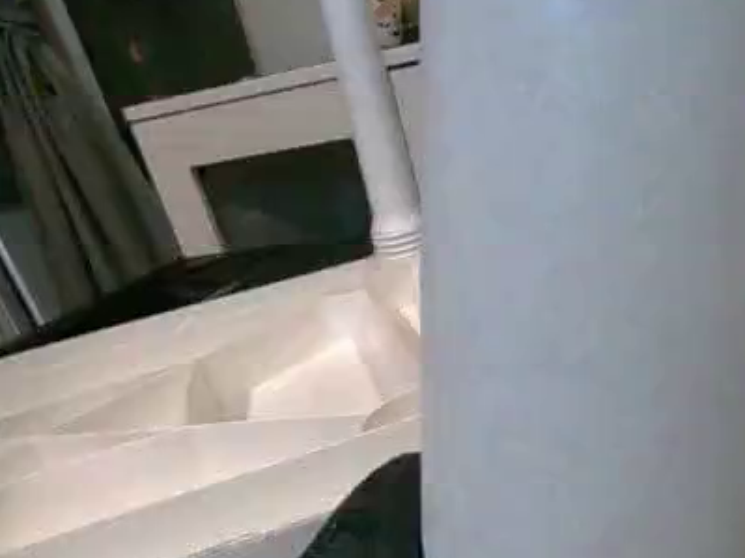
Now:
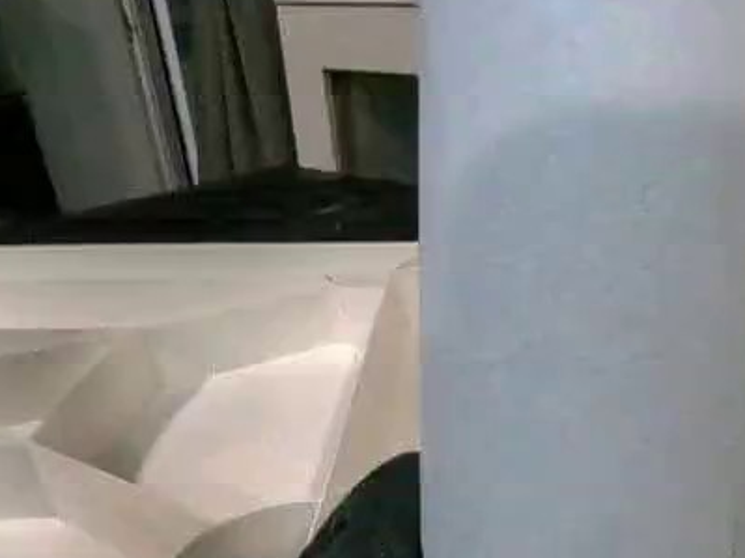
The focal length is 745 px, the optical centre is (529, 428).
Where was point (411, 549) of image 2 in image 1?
on the gripper
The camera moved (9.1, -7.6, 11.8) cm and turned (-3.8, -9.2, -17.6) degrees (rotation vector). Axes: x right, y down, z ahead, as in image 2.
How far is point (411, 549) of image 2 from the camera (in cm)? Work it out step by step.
In image 1: it moves with the camera, so can't triangulate
Depth by eye ≈ 7.9 cm
